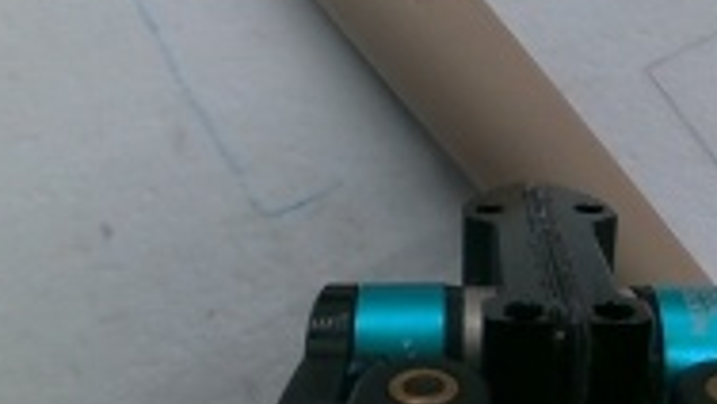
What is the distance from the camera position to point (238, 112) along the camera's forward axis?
0.454ft

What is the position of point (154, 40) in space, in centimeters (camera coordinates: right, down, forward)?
(-3.4, -2.7, 14.5)

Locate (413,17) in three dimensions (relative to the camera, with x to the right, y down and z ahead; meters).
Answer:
(0.008, -0.027, 0.121)

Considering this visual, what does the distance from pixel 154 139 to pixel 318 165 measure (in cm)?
2.6

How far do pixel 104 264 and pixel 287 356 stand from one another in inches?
1.21

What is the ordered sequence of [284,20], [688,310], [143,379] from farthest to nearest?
[284,20], [143,379], [688,310]

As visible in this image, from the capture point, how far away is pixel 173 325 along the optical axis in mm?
122

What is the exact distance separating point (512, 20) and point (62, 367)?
92 mm

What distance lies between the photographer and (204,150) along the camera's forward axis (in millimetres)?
135

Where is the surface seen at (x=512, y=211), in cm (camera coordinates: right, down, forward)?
(1.7, 0.1, 9.1)

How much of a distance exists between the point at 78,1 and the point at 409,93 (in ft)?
0.202

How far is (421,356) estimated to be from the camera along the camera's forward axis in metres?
0.077

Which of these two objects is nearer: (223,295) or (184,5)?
(223,295)

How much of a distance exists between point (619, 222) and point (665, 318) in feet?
0.090

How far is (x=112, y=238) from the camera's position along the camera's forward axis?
12.9 centimetres

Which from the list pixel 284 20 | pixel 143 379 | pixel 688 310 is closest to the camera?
pixel 688 310

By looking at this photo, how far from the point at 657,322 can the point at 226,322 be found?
0.067 m

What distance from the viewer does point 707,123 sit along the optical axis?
0.136 meters

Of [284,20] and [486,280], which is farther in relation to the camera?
[284,20]

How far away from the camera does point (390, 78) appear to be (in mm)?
135

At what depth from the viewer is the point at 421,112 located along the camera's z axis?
0.127m

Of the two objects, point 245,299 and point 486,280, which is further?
point 245,299

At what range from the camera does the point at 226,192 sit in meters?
0.132
